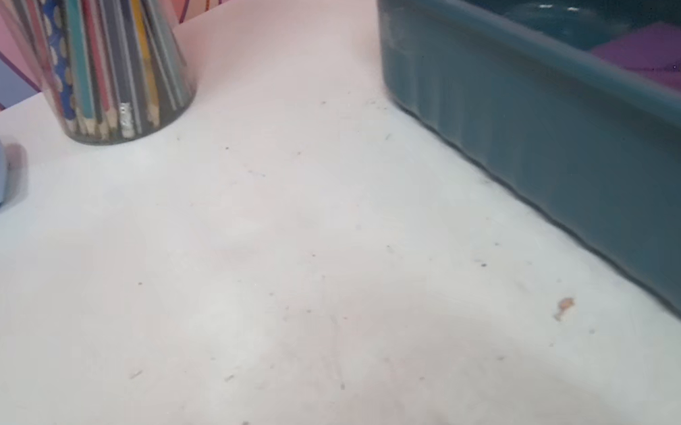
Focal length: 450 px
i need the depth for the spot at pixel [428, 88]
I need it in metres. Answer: 0.209 m
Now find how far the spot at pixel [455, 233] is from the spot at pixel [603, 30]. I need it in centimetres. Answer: 17.9 cm
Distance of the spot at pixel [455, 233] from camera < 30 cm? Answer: yes
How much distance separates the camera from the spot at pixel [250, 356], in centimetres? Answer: 15.4 cm
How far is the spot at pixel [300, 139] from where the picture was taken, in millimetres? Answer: 242 mm
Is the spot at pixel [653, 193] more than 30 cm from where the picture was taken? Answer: no
